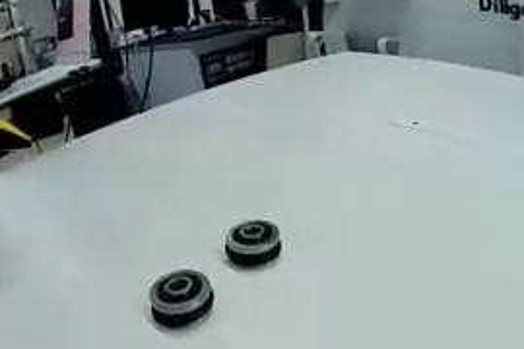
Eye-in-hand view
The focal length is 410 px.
1. how wide would u say the small metal wheel at x=179, y=295 is
Give it in centimetres. Number only.
4.1
2. For this image, determine the depth of the small metal wheel at x=179, y=295. Give it in centimetres. Number only.
26.5
